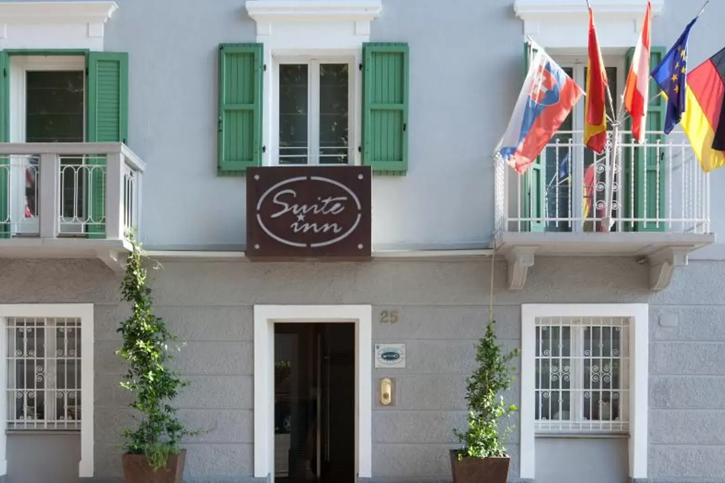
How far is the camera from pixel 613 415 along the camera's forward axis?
13.9 m

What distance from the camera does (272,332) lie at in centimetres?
1377

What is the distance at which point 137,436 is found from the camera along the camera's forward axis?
12.9m

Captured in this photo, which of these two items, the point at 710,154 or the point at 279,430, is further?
the point at 279,430

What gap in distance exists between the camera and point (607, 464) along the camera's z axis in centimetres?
1370

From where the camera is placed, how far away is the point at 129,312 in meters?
13.6

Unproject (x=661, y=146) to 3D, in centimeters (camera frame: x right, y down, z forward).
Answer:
(316, -100, 1309)

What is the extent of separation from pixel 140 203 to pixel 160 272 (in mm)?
805

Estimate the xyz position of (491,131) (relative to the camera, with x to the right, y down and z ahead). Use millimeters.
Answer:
(1425, -1226, 13702)

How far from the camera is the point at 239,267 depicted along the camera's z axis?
44.7ft

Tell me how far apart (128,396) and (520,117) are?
5.23 m

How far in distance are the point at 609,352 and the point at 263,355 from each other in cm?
383

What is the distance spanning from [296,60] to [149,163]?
2.02 m

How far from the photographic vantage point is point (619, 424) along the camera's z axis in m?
13.8

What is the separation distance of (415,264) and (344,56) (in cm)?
247

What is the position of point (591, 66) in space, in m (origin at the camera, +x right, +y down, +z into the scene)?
(2.26, -1.73, 12.19)

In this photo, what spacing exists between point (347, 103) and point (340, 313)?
2.37 m

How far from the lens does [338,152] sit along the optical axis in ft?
45.7

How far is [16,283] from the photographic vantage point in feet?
44.6
